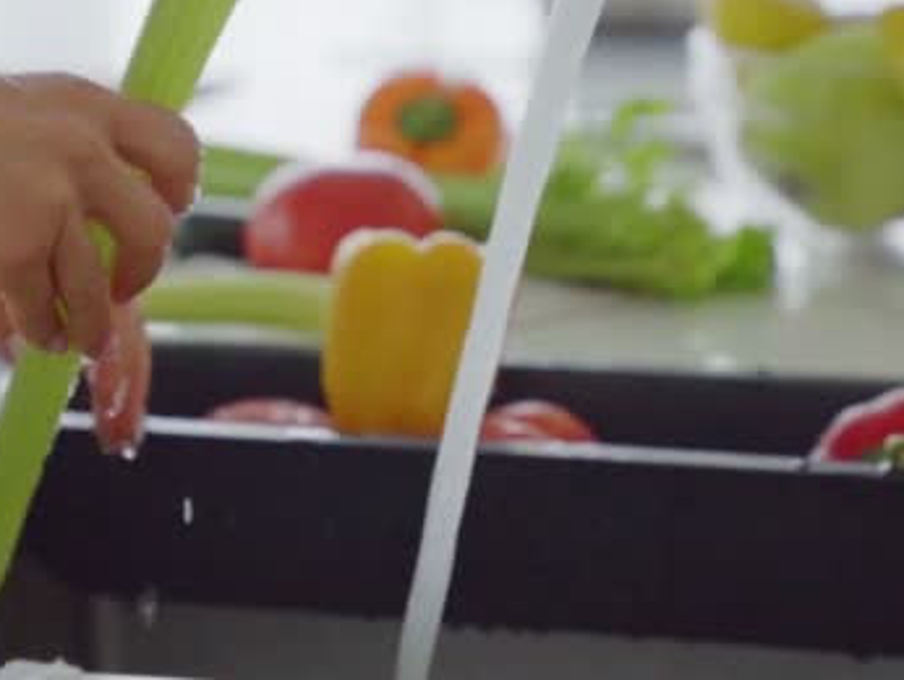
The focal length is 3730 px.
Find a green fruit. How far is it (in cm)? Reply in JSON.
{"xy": [839, 132], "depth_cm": 174.5}
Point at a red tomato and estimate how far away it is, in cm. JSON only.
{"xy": [335, 210], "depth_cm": 167.1}
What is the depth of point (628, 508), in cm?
133.4
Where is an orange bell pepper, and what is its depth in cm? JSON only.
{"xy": [398, 330], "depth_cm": 141.8}
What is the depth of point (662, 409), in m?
1.466
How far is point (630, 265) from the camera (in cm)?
169.9
